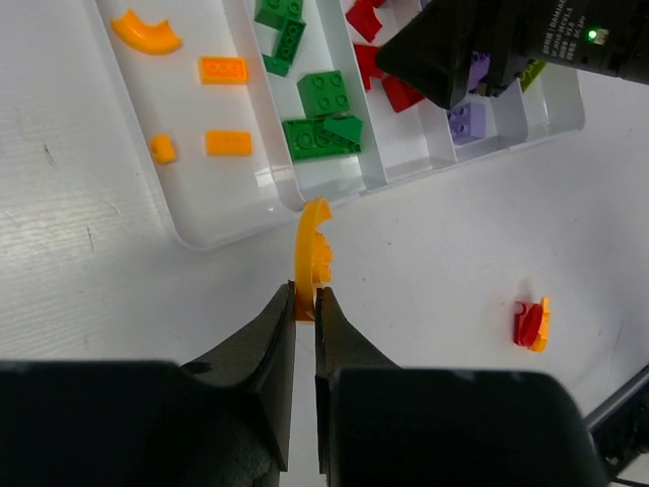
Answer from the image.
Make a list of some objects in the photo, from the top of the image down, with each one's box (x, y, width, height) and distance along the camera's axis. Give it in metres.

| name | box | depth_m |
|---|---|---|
| red toy block | [346, 0, 36, 43] | 0.334 |
| white divided tray | [88, 0, 496, 250] | 0.289 |
| green toy block | [273, 18, 33, 47] | 0.298 |
| green toy block | [263, 55, 27, 22] | 0.301 |
| green toy block | [298, 71, 52, 47] | 0.306 |
| green toy block | [321, 116, 42, 30] | 0.305 |
| green toy block | [282, 119, 79, 43] | 0.313 |
| red toy block | [514, 301, 30, 46] | 0.424 |

